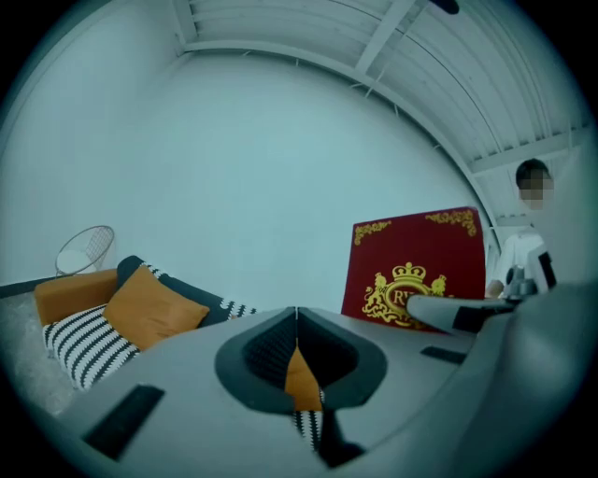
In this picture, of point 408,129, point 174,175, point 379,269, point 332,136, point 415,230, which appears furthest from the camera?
point 408,129

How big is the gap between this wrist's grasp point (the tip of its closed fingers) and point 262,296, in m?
0.718

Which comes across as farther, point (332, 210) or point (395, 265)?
point (332, 210)

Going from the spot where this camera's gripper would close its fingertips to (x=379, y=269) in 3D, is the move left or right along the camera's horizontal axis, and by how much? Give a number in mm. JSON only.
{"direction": "right", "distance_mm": 89}

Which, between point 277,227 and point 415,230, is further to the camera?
point 277,227

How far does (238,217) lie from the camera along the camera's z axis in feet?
2.430

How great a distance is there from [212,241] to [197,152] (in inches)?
23.11

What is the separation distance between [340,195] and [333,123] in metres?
0.599

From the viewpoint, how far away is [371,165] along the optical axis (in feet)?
3.003

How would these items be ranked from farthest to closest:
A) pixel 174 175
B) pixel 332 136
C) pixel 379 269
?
pixel 332 136, pixel 174 175, pixel 379 269

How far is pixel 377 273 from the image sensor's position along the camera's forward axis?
15.3cm

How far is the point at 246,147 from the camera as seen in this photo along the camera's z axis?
2.494 ft

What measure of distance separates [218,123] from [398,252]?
47.02 inches

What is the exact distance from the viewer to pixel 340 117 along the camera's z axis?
0.891 metres

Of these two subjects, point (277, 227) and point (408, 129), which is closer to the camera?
point (277, 227)

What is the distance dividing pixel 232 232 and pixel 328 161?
0.745 meters

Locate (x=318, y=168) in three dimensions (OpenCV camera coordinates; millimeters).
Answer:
(126, -452, 838)

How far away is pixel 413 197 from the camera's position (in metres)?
0.981

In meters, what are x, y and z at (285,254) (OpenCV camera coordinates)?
(-0.071, 0.084, 0.776)

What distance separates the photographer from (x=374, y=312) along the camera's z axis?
142 mm

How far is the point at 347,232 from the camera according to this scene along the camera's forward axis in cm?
84.8

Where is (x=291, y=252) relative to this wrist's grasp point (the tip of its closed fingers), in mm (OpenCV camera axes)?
(-48, 20, 671)

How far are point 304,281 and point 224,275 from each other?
17.55 inches

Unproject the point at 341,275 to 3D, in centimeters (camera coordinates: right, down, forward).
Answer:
(26.4, 22.4, 82.8)

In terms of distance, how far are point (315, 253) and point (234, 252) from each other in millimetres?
449

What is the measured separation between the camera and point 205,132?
27.90 inches

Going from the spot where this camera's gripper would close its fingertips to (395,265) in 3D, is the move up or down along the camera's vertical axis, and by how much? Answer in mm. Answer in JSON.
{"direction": "up", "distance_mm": 24}
